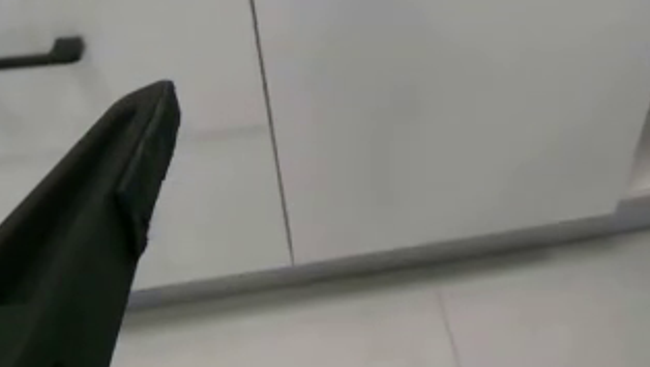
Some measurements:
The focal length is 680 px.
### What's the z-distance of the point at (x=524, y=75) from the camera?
622 mm.

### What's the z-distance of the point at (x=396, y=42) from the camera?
578 mm.

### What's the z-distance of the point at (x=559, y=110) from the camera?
658 mm.

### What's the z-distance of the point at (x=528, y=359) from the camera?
784 mm.

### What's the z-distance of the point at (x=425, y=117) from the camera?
639 mm.

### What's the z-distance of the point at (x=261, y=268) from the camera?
763 mm.

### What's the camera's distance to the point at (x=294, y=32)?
561 mm.

